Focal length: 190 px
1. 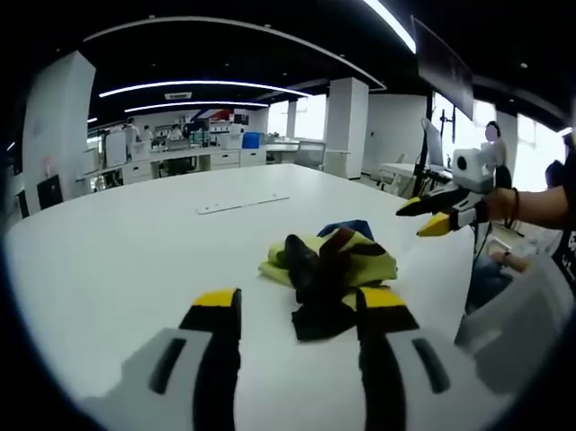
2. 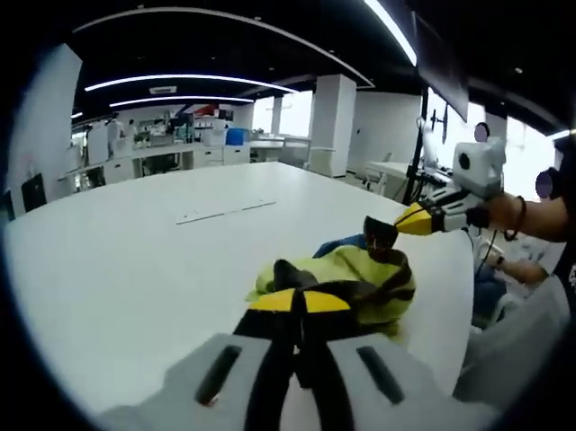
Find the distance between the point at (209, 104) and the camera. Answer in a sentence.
As far as I can tell, the point at (209, 104) is 543.7 centimeters from the camera.
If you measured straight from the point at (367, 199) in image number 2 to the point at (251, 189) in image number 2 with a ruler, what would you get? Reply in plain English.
Straight-line distance, the point at (367, 199) in image number 2 to the point at (251, 189) in image number 2: 44.5 centimeters.
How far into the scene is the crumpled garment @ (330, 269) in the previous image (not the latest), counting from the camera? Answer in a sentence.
The distance between the lens and the crumpled garment @ (330, 269) in the previous image (not the latest) is 21.8 centimeters.
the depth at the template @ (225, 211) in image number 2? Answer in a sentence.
Relative to the camera, the template @ (225, 211) in image number 2 sits at a depth of 48.2 centimeters.
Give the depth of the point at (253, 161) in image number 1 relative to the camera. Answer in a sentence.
Relative to the camera, the point at (253, 161) in image number 1 sits at a depth of 252.8 centimeters.
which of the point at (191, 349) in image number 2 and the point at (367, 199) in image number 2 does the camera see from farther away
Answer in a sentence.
Measured from the camera, the farther of the point at (191, 349) in image number 2 and the point at (367, 199) in image number 2 is the point at (367, 199) in image number 2.
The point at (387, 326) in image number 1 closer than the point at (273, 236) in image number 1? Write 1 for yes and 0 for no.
1
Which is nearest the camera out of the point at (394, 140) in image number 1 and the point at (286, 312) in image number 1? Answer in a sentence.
Measured from the camera, the closer of the point at (394, 140) in image number 1 and the point at (286, 312) in image number 1 is the point at (286, 312) in image number 1.
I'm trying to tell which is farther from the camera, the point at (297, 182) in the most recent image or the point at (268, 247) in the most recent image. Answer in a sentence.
Of the point at (297, 182) in the most recent image and the point at (268, 247) in the most recent image, the one with the larger depth is the point at (297, 182) in the most recent image.
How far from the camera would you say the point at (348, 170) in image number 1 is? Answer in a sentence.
The z-distance from the camera to the point at (348, 170) in image number 1 is 448.0 centimeters.
